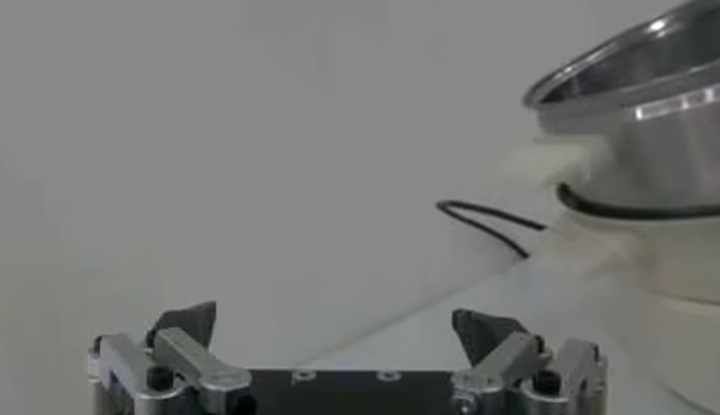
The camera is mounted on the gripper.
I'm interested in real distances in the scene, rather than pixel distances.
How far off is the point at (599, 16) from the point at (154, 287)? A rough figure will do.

59 centimeters

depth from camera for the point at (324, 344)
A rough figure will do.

69 centimeters

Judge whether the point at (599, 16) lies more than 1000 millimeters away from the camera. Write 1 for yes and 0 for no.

0

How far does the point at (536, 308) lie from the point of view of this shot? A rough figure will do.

61 centimeters

